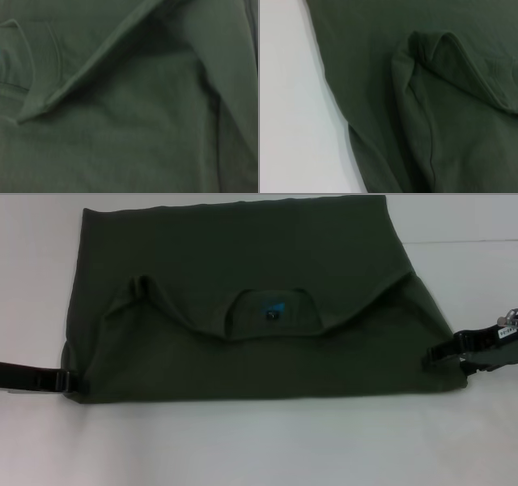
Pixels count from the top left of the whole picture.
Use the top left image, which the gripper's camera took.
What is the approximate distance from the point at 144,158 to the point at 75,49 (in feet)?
0.354

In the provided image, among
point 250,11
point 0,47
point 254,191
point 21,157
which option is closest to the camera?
point 254,191

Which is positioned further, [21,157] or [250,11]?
[21,157]

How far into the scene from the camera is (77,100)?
26.9cm

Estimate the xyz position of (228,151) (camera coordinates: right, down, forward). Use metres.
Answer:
(0.060, 0.034, 0.219)

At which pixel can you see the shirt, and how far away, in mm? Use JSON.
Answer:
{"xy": [105, 156], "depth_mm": 248}

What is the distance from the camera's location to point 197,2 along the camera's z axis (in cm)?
22.4

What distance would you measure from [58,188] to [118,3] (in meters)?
0.149

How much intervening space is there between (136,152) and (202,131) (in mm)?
46

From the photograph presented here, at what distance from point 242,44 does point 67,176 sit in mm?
149

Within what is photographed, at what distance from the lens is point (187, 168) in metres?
0.224

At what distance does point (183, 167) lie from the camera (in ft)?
0.738

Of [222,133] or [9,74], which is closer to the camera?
[222,133]

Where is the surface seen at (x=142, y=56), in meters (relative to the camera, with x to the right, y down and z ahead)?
(0.010, -0.029, 0.257)

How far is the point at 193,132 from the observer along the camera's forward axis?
0.749ft

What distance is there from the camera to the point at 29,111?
28.4 cm

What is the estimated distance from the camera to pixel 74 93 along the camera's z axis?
0.889ft

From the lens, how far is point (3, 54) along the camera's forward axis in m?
0.312
